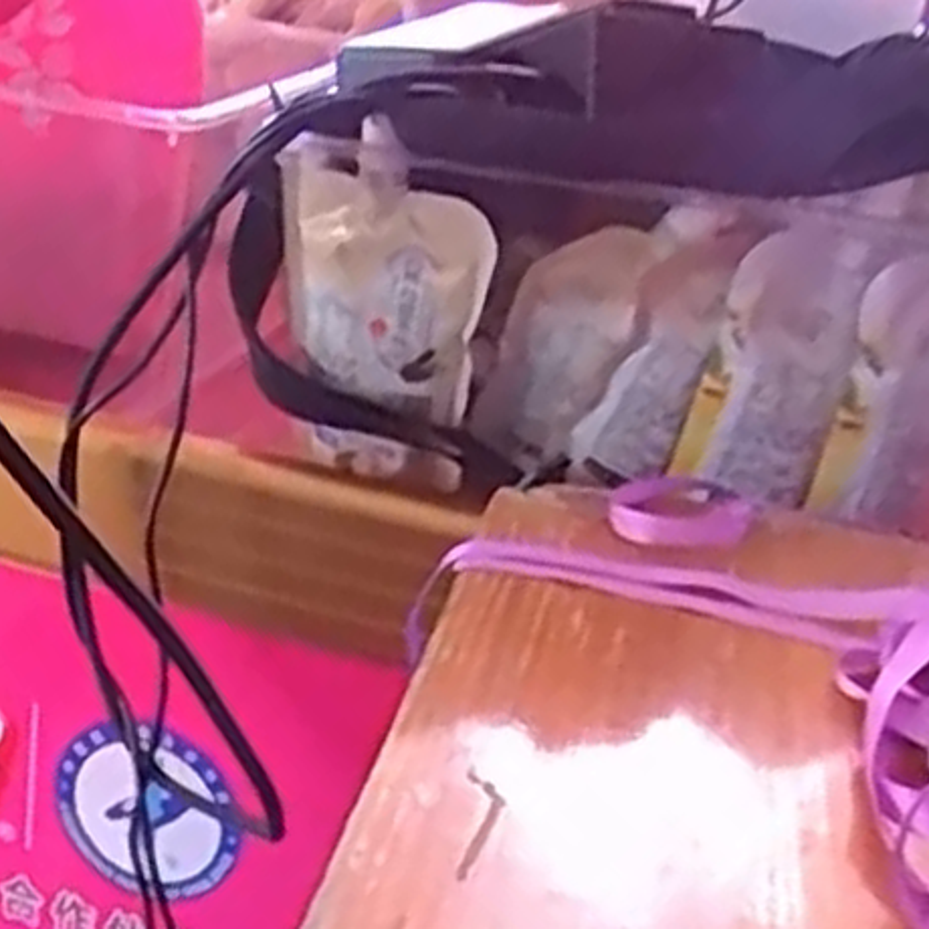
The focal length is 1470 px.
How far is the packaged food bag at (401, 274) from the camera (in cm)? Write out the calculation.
Edge pixels: (379, 116), (392, 478)
Actual size: about 14.6 cm
Size in pixels = sqrt((392 - 379)^2 + (478 - 116)^2) = 362 px
Depth = focal length * actual size / size in pixels = 1470 * 14.6 / 362 = 59.3 cm
